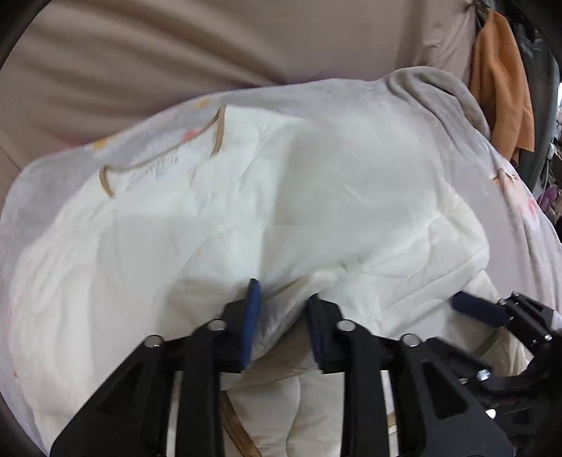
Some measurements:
What depth would a depth sensor at the camera report for the point at (x=418, y=100)? Answer in centimetres.
32.1 cm
How far does the camera sit from the point at (x=127, y=124)? Answer in centimetres.
30.1 cm
Which is nearest the camera out of the point at (x=131, y=169) and the point at (x=300, y=298)?
the point at (x=300, y=298)
